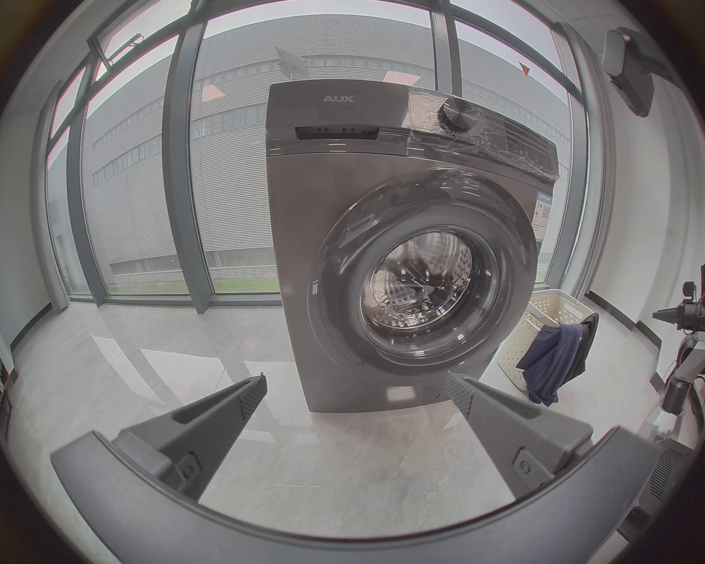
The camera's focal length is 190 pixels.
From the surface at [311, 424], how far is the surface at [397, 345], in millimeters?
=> 406 millimetres.
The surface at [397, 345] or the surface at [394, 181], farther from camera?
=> The surface at [397, 345].
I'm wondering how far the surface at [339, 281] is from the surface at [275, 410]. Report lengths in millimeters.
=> 569 millimetres.
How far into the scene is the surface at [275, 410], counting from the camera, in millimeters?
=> 562 millimetres.
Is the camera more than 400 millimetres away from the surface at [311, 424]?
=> Yes.
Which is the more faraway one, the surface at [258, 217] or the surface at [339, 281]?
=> The surface at [258, 217].
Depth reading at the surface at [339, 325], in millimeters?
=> 348 millimetres.
